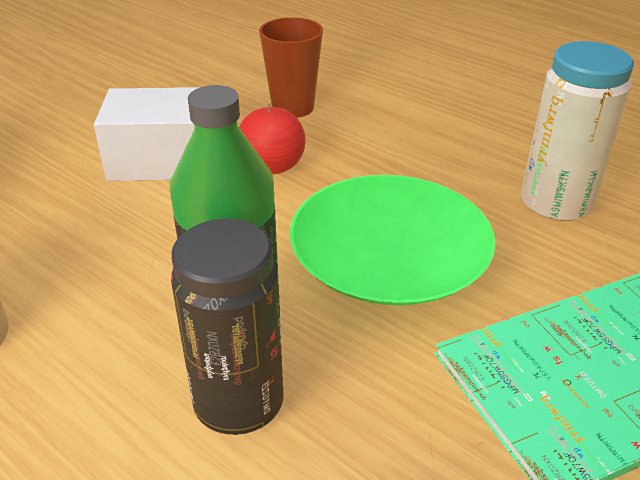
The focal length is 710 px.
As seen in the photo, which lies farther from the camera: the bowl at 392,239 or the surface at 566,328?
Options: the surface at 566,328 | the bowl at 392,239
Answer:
the bowl at 392,239
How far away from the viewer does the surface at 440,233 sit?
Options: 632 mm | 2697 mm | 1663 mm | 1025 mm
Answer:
632 mm
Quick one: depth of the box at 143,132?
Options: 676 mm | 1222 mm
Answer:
676 mm
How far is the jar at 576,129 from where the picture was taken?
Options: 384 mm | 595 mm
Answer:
595 mm
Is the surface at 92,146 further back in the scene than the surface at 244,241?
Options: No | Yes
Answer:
Yes
